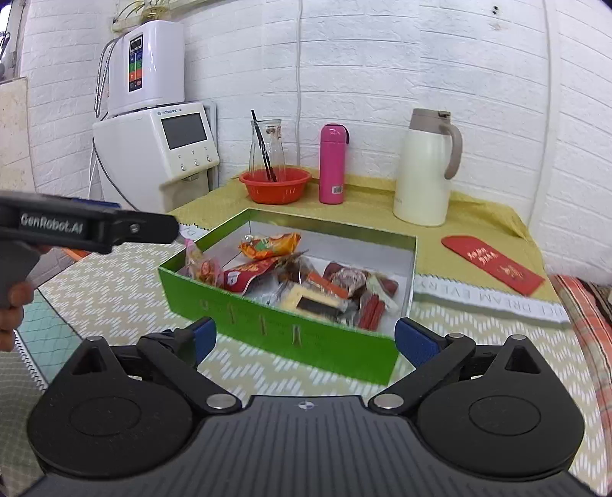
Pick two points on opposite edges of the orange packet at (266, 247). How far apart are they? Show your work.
Physical size ≈ 8.3 cm
Opposite edges: (239, 249), (297, 245)
Apparent size = √((297 - 239)² + (249 - 245)²) = 58 px
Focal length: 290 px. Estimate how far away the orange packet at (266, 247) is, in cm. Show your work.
Distance = focal length · physical size / apparent size = 290 · 8.3 / 58 = 41.5 cm
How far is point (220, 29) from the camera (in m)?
0.684
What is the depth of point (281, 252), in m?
0.377
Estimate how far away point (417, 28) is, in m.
0.505
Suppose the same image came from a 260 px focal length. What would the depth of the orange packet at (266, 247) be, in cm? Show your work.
Distance = focal length · physical size / apparent size = 260 · 8.3 / 58 = 37.2 cm
